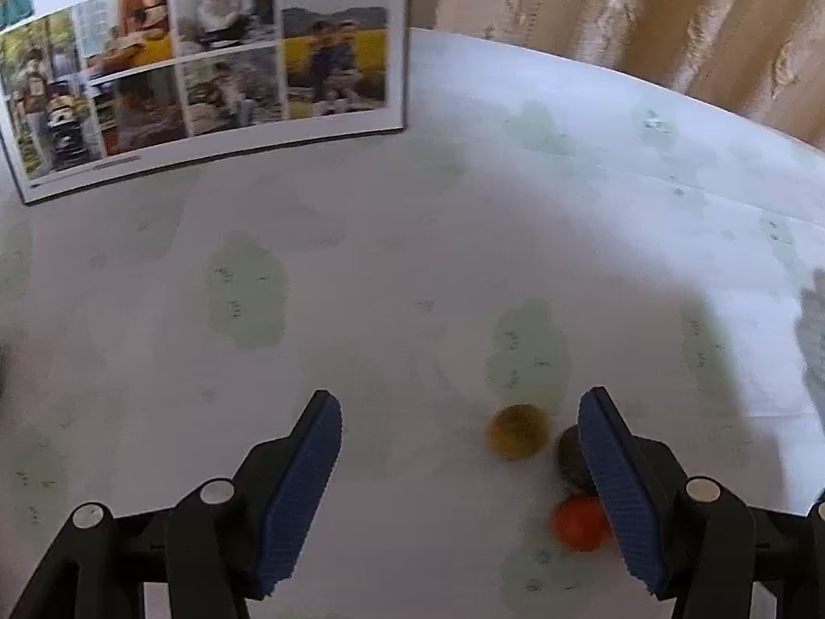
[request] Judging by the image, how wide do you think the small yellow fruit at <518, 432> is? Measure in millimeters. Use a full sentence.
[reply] The true width of the small yellow fruit at <518, 432> is 29mm.
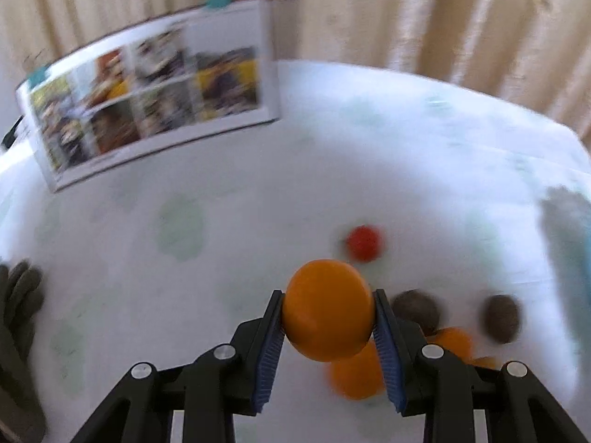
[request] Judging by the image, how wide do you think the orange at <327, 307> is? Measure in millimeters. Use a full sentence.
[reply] The true width of the orange at <327, 307> is 34mm.
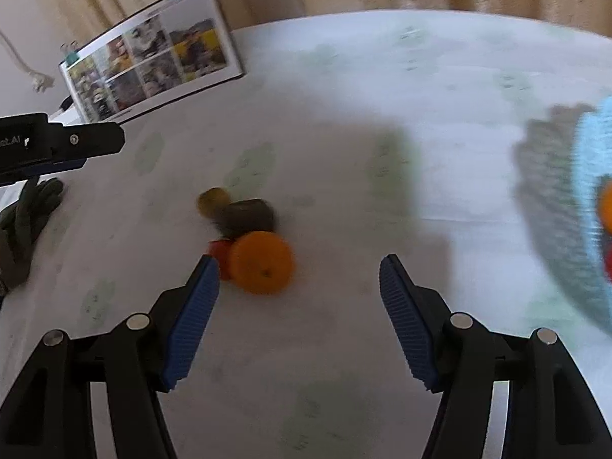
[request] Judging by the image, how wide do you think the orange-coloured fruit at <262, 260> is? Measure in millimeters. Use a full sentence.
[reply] The true width of the orange-coloured fruit at <262, 260> is 38mm.
